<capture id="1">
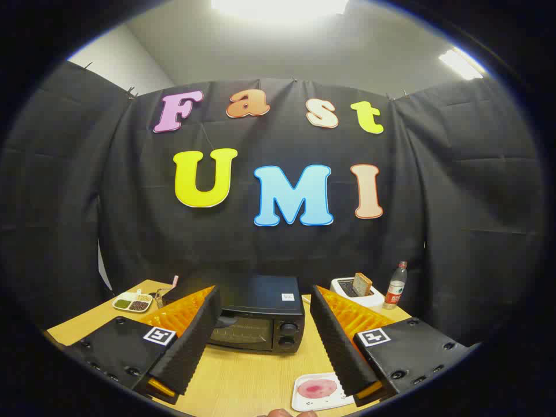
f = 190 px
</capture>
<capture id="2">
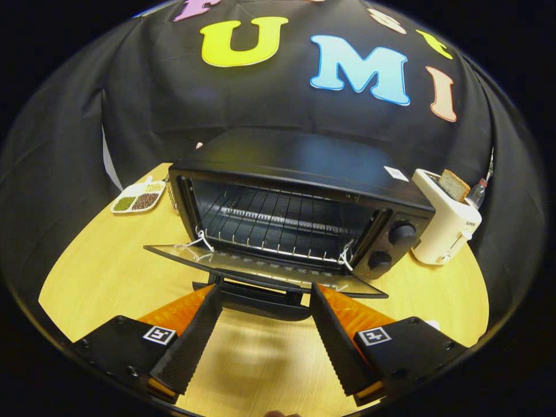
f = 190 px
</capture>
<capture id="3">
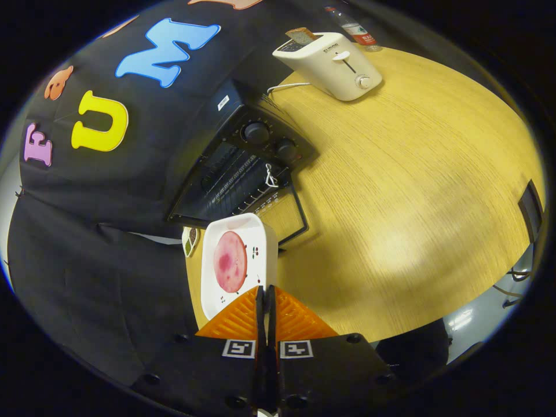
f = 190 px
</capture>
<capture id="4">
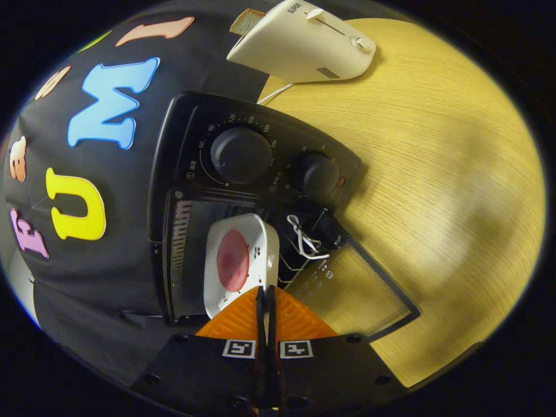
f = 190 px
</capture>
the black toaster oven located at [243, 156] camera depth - 10.5 centimeters
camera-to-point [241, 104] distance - 9.7 centimeters
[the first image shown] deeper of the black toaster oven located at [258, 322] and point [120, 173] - Point [120, 173]
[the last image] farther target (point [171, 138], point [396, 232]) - Point [396, 232]
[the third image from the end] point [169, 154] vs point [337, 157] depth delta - 39.4 centimeters
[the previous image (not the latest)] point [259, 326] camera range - 8.5 centimeters
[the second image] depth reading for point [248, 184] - 19.2 centimeters
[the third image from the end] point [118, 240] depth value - 29.2 centimeters
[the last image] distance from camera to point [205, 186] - 11.7 centimeters
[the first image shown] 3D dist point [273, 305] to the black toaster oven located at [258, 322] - 6.1 centimeters
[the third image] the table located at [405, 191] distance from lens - 22.4 centimeters
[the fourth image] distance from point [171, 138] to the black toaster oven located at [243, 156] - 4.6 centimeters
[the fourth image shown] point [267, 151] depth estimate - 11.1 centimeters
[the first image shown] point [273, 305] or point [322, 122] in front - Point [273, 305]
